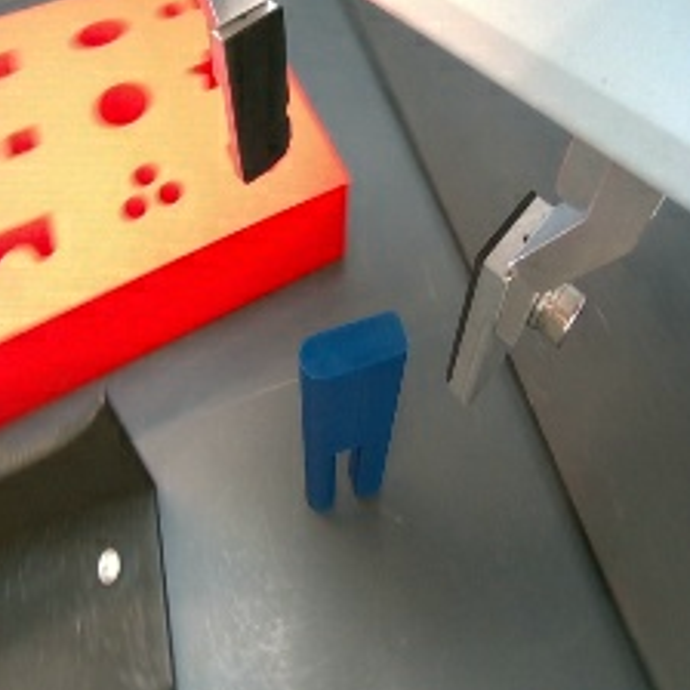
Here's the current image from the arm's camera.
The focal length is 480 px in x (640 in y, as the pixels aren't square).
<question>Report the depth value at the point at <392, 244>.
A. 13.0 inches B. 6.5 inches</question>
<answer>A</answer>
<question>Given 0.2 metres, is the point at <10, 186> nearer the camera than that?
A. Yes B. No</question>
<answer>B</answer>
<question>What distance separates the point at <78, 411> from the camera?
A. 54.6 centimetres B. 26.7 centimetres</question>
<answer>B</answer>
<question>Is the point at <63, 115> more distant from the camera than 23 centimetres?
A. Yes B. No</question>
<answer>A</answer>
